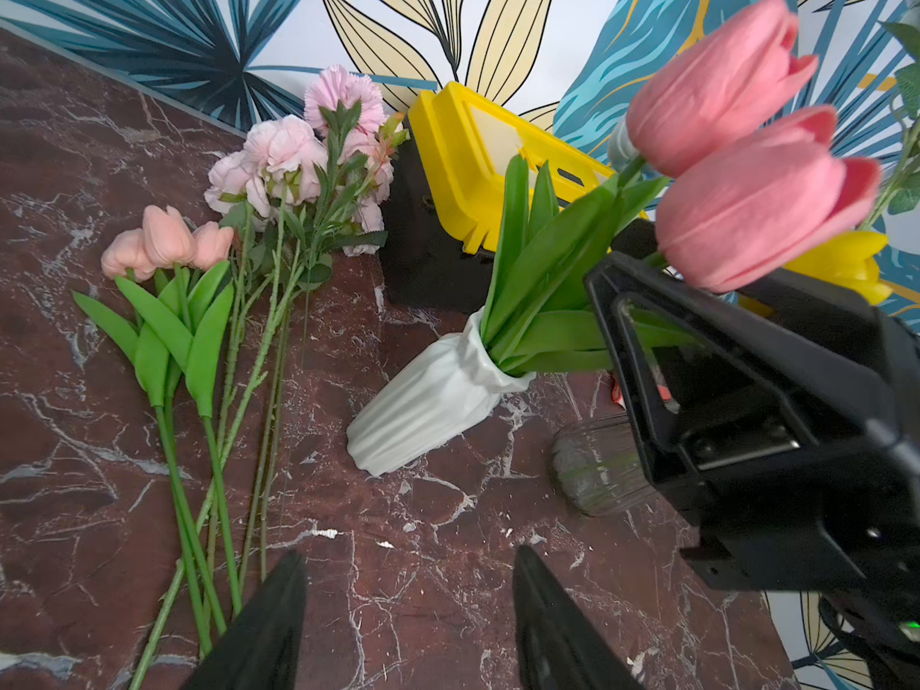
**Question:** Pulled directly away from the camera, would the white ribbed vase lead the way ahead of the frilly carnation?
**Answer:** no

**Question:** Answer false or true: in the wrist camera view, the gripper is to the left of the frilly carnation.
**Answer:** false

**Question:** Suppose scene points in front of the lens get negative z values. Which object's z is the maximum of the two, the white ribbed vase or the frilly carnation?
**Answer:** the white ribbed vase

